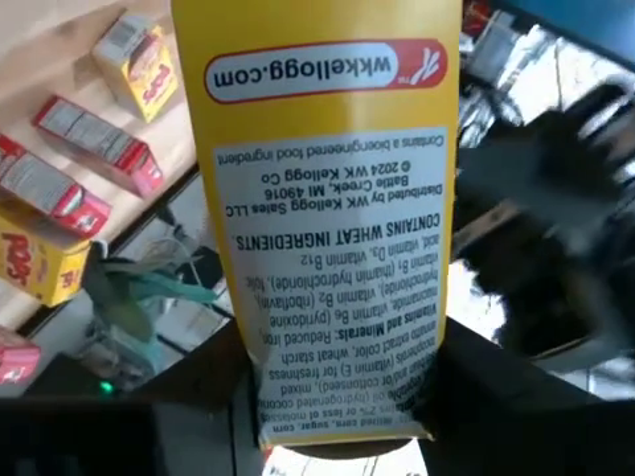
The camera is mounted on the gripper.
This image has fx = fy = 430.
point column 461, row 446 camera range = 8 cm
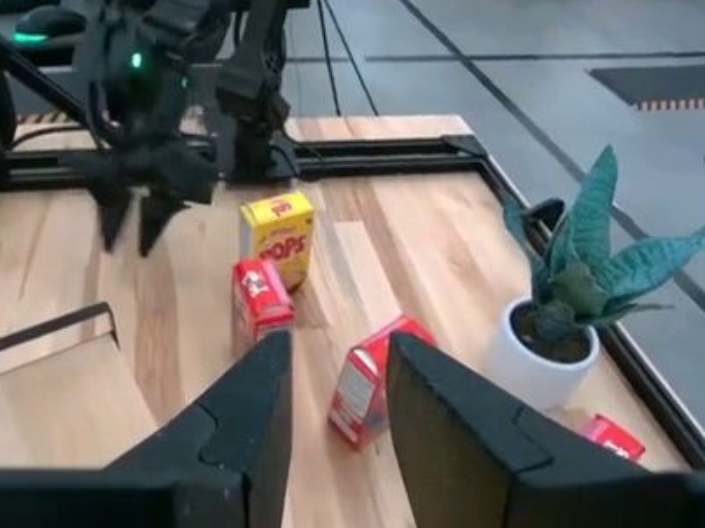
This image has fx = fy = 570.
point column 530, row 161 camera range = 271 cm
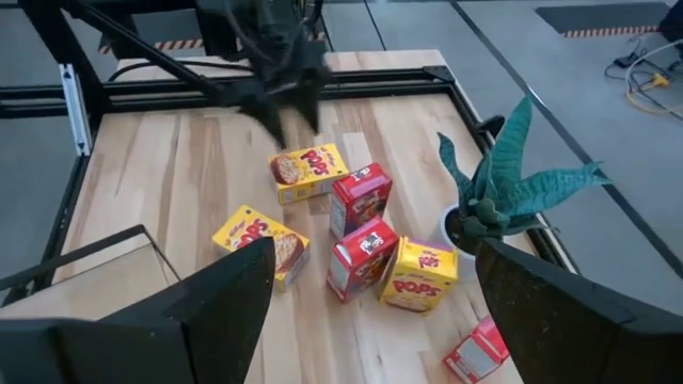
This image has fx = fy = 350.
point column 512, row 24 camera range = 287 cm
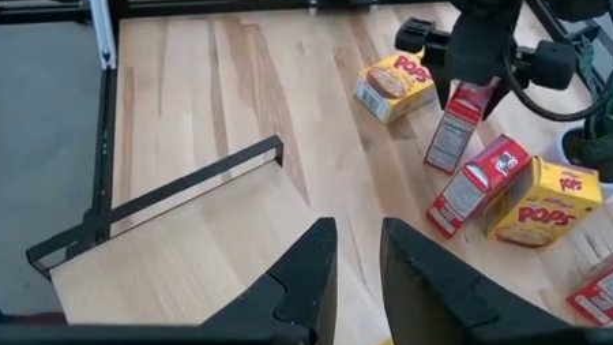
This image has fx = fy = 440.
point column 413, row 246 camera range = 9 cm
